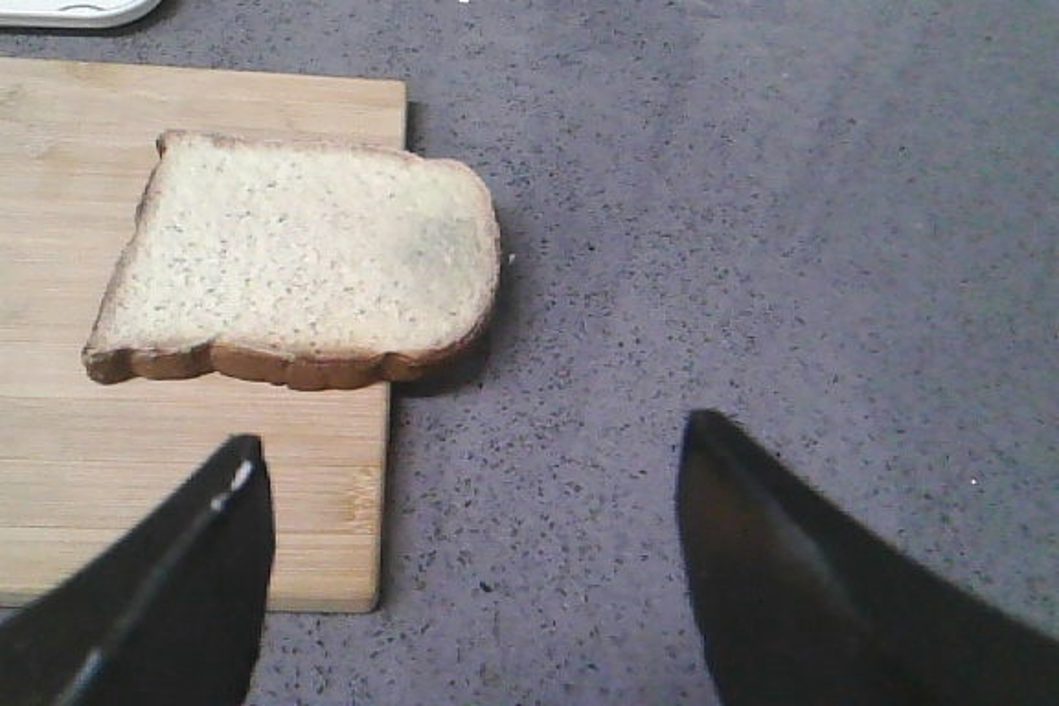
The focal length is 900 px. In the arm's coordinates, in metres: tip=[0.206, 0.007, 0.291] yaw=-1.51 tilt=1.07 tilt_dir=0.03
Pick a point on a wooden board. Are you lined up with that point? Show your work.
Wooden board: pixel (19, 462)
Going straight down, the gripper lands: below the picture
Error right in the picture: about -0.141 m
Error up in the picture: about 0.088 m
Picture right, in the arm's axes = (cos(yaw), sin(yaw)) = (cos(-1.51), sin(-1.51)) = (0.061, -0.998)
Picture up, in the arm's axes = (-sin(yaw), cos(yaw)) = (0.998, 0.061)
Move = error right * picture right + error up * picture up = -0.141 * (0.061, -0.998) + 0.088 * (0.998, 0.061) = (0.079, 0.146) m
New position = tip + move = (0.206, 0.007) + (0.079, 0.146) = (0.285, 0.153) m
Length of the move = sqrt(0.079^2 + 0.146^2) = 0.166 m
Lined up (within 0.02 m)? 0.166 >= 0.02, so no
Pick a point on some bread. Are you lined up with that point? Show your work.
Bread: pixel (306, 265)
Going straight down, the gripper lands: below the picture
Error right in the picture: about -0.055 m
Error up in the picture: about 0.159 m
Picture right, in the arm's axes = (cos(yaw), sin(yaw)) = (cos(-1.51), sin(-1.51)) = (0.061, -0.998)
Picture up, in the arm's axes = (-sin(yaw), cos(yaw)) = (0.998, 0.061)
Move = error right * picture right + error up * picture up = -0.055 * (0.061, -0.998) + 0.159 * (0.998, 0.061) = (0.155, 0.065) m
New position = tip + move = (0.206, 0.007) + (0.155, 0.065) = (0.361, 0.072) m
Length of the move = sqrt(0.155^2 + 0.065^2) = 0.168 m
Lined up (within 0.02 m)? 0.168 >= 0.02, so no
